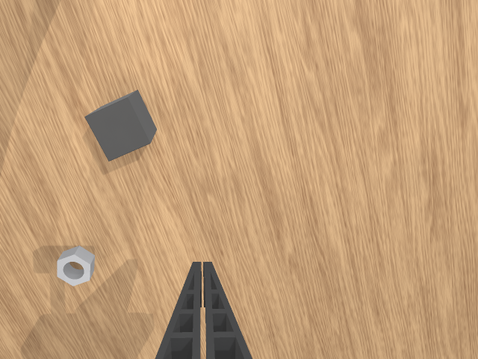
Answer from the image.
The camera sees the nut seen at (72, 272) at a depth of forty-four centimetres.
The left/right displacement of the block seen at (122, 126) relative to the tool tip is seven centimetres to the left.
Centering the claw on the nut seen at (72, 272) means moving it sixteen centimetres to the left and fifteen centimetres down.
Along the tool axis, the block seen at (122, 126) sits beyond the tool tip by sixteen centimetres.
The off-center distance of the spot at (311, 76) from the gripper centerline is eleven centimetres to the right.
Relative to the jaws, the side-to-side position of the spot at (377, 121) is nineteen centimetres to the right.
